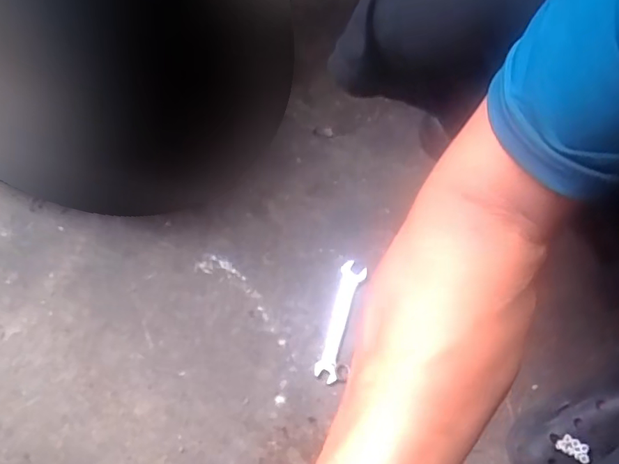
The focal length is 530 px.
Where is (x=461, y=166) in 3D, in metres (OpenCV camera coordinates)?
(0.076, -0.033, 0.263)

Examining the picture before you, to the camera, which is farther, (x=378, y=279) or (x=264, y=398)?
(x=264, y=398)

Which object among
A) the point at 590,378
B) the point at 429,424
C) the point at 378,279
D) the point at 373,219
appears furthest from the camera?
the point at 373,219

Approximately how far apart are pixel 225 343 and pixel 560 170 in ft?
1.566

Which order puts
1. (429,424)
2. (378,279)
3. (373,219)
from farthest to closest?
1. (373,219)
2. (378,279)
3. (429,424)

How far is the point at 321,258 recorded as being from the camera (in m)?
0.654

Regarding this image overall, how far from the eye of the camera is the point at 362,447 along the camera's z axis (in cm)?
24.1

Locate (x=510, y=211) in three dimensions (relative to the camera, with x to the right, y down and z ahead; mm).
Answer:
(95, -10, 248)

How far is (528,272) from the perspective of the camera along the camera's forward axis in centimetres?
25.2

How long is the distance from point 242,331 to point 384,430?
0.405 metres

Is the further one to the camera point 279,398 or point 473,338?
point 279,398

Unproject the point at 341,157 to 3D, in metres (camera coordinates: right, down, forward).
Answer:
(0.043, -0.098, 0.696)

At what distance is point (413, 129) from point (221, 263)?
296 millimetres

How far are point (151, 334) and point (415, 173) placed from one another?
38.4 cm

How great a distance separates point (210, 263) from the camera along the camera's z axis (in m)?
0.661

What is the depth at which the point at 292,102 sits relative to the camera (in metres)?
0.732

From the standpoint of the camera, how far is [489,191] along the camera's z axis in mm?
249

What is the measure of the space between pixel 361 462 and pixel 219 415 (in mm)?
384

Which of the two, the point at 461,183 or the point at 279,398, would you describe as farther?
the point at 279,398

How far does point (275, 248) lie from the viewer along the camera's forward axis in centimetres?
66.1

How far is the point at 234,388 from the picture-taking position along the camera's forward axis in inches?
23.66

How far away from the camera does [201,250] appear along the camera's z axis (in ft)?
2.197

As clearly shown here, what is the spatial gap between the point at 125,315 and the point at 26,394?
0.449ft
